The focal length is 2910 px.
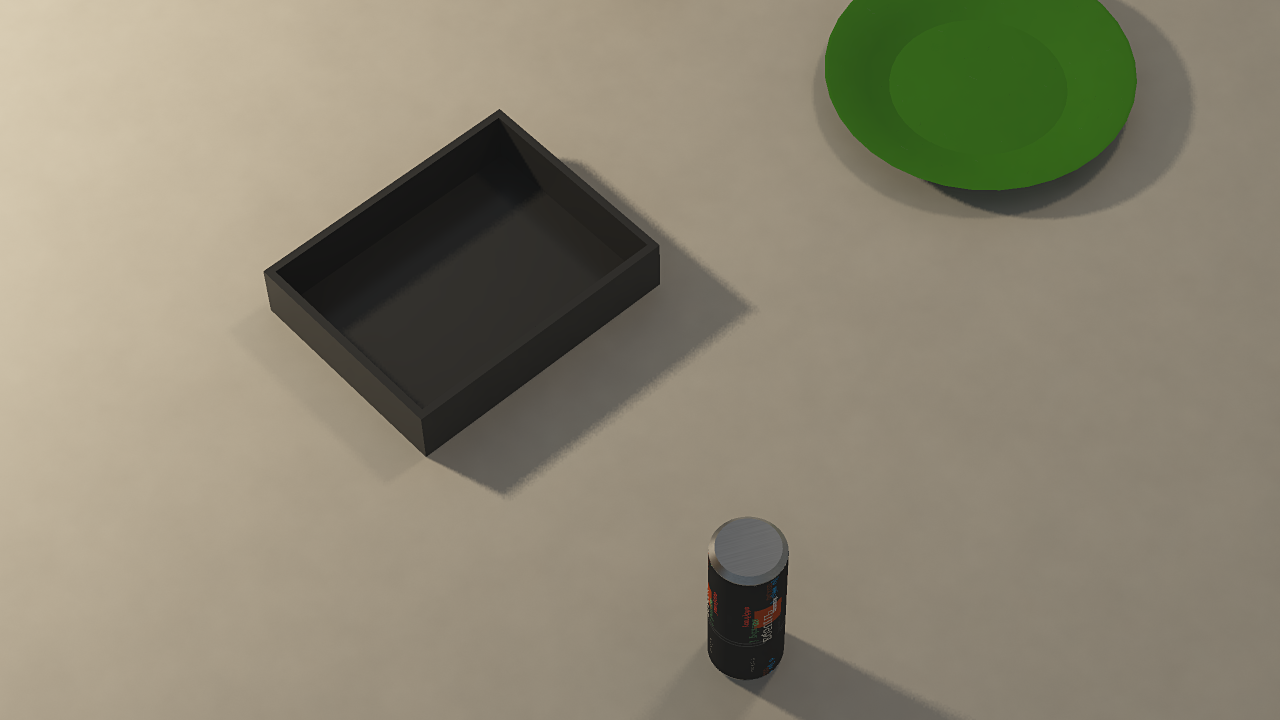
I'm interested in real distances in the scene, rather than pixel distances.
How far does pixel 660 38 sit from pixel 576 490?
440 mm

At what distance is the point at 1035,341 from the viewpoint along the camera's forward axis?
2170 millimetres

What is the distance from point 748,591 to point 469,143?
501 millimetres

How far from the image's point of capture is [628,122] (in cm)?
230.0

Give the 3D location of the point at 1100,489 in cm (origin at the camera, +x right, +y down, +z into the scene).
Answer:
(33.1, 9.3, 209.2)

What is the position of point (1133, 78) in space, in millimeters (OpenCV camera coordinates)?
(388, -221, 2287)

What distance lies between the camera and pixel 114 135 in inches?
90.56

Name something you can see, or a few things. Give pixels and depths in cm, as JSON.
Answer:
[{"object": "tray", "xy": [463, 280], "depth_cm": 220.7}, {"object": "can", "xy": [747, 597], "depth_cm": 191.1}]

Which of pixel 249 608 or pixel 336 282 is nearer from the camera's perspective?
pixel 249 608

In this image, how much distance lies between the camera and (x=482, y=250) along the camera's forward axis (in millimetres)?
2224

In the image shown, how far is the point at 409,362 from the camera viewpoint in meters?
2.163

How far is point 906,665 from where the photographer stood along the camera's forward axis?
201.0 cm

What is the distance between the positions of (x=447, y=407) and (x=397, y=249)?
0.183 m

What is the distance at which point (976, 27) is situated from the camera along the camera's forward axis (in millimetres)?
2348

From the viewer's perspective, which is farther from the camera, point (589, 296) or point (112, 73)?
point (112, 73)

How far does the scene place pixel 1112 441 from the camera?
211.6 centimetres

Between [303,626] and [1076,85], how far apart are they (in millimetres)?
759

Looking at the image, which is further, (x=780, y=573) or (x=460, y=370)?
(x=460, y=370)
